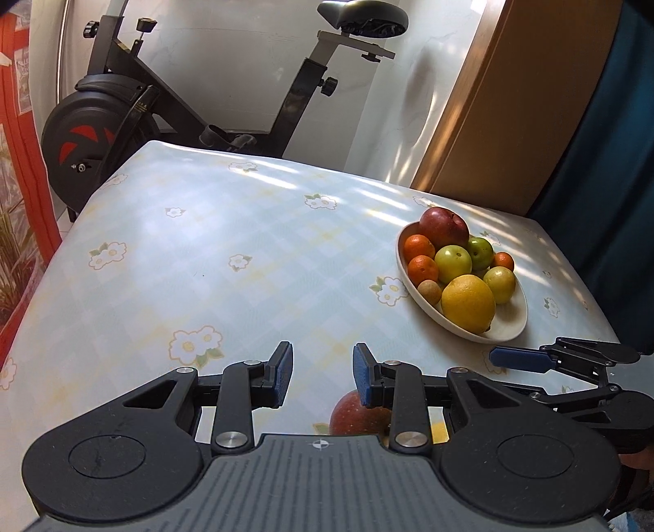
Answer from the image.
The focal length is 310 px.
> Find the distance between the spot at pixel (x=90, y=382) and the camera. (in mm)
177
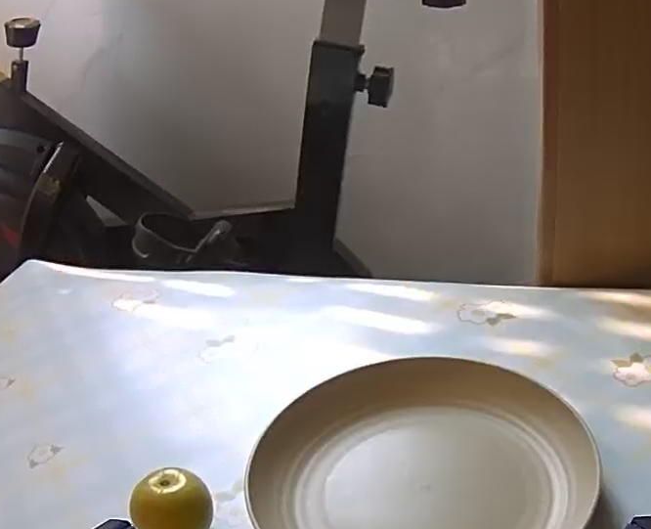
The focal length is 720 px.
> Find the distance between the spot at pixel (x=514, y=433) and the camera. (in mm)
423
